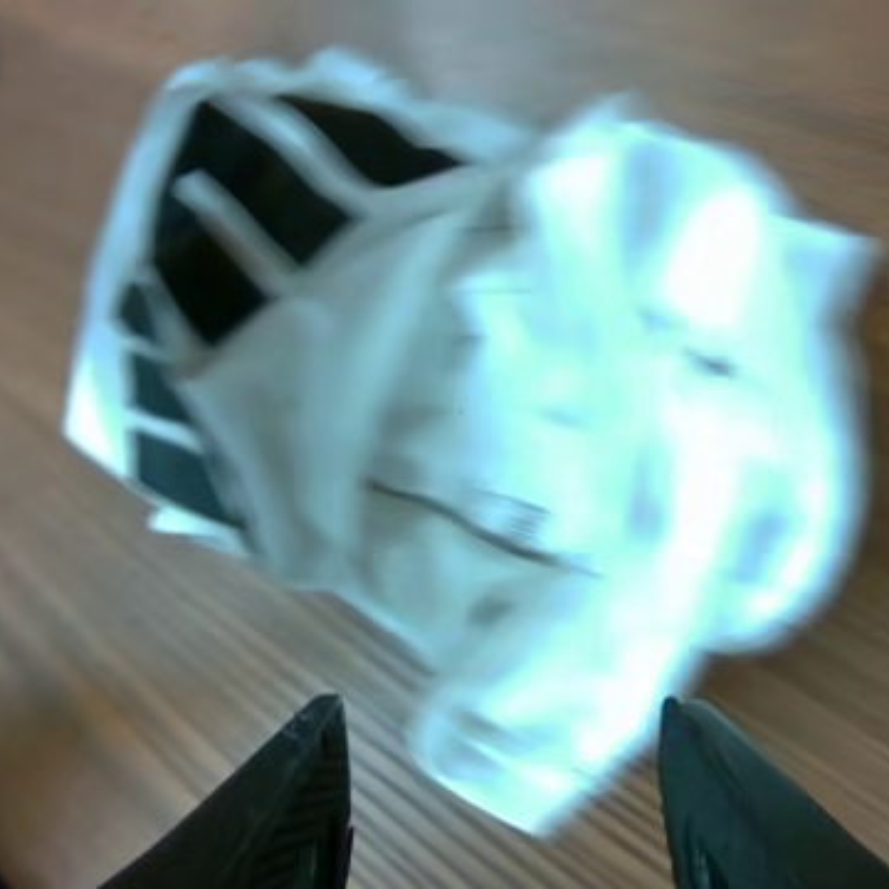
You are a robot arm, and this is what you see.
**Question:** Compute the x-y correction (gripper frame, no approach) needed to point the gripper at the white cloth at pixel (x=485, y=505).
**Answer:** left: 0.011 m and down: 0.031 m

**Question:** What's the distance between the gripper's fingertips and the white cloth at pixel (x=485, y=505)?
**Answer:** 0.117 m

